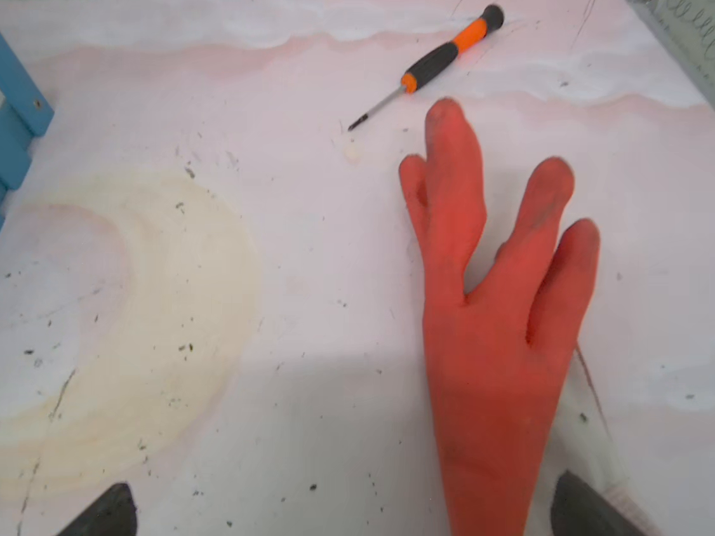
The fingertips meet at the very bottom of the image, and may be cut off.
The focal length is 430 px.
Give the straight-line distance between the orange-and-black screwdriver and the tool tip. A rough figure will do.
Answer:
25 centimetres in a straight line.
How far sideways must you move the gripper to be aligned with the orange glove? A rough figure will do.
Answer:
Probably 6 centimetres to the right.
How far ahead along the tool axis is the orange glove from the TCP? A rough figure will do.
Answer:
Approximately 6 centimetres.
